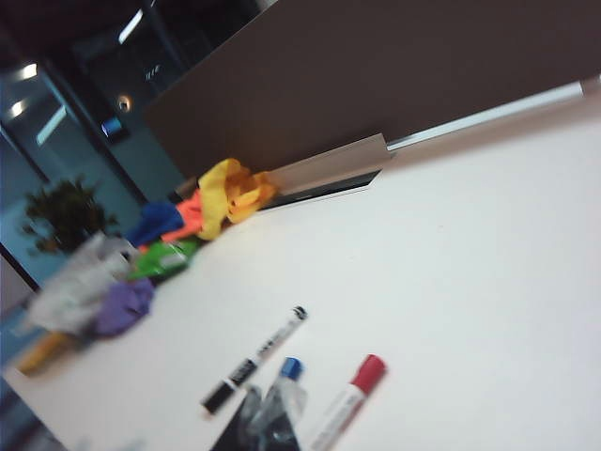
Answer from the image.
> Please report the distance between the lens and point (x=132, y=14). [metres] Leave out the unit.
3.234
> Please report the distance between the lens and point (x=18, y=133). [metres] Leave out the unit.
3.016
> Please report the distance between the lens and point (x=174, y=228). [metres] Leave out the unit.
0.991
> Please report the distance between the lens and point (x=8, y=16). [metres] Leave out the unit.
2.726
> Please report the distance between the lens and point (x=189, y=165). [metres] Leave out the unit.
1.269
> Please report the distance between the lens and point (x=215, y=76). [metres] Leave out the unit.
0.971
